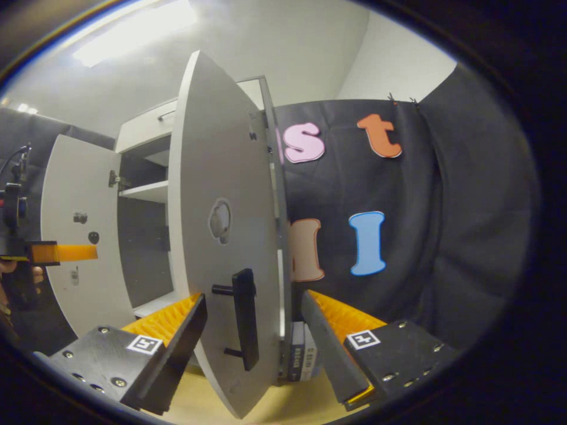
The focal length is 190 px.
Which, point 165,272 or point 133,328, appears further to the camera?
point 165,272

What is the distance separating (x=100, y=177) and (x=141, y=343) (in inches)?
22.01

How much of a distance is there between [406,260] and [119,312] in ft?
3.55

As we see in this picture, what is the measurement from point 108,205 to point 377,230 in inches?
38.03

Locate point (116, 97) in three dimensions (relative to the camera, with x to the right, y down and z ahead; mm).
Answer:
(-1238, -1074, 755)

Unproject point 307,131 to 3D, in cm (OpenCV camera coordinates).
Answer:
(12.9, -44.0, 83.1)

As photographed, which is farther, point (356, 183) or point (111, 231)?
point (356, 183)

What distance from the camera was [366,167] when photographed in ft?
2.50

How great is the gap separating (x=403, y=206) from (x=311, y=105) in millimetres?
718

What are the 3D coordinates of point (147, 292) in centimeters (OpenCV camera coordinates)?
(-46.4, 32.6, 48.2)

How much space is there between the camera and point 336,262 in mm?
748

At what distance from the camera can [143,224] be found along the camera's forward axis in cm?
53.0

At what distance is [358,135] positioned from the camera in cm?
78.5

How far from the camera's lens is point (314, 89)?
1.85 m

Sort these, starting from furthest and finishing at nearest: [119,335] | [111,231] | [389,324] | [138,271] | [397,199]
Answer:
[397,199], [138,271], [111,231], [389,324], [119,335]

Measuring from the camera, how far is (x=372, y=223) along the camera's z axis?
2.403 ft

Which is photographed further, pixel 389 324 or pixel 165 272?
pixel 165 272

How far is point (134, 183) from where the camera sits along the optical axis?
487mm

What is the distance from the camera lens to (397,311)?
26.23 inches

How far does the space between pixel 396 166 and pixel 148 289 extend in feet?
3.81

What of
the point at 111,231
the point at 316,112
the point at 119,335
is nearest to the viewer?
the point at 119,335

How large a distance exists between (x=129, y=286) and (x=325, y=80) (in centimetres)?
261.5

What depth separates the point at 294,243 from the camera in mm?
785
